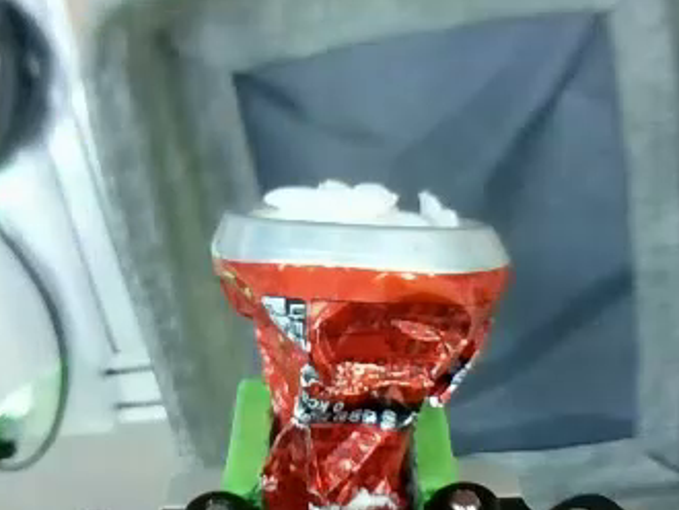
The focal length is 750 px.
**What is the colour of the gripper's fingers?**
Bright green

**Could you estimate how far the spot at pixel (153, 95) is from the camera, in m? Number only.**
0.300

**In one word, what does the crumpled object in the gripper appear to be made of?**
Metal

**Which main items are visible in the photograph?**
Crushed red can, green gripper fingers, grey-blue panel with a pale border

**Report the depth difference of the spot at pixel (157, 414) with respect to the spot at pixel (383, 175). (Unit: m) Number only.**
0.243

